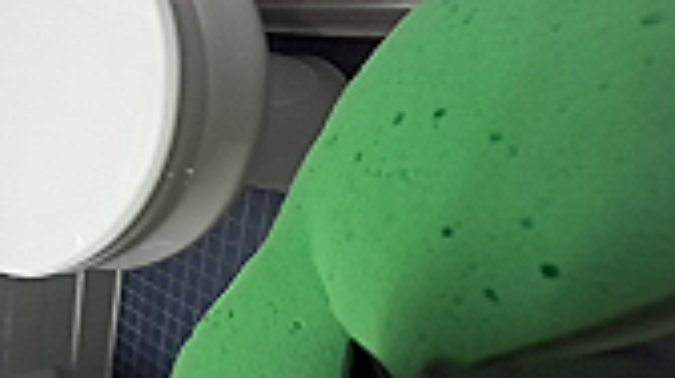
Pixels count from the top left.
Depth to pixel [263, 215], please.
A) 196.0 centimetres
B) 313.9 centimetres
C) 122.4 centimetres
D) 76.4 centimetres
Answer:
D) 76.4 centimetres
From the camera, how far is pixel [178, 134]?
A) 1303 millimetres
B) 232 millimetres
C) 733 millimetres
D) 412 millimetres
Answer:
B) 232 millimetres
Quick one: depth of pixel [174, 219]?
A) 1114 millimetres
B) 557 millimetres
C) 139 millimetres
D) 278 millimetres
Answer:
D) 278 millimetres
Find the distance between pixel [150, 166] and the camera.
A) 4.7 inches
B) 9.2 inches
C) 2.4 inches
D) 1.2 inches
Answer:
B) 9.2 inches
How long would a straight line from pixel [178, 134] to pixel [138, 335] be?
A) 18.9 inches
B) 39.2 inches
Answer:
B) 39.2 inches
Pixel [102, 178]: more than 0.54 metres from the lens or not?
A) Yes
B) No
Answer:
B) No
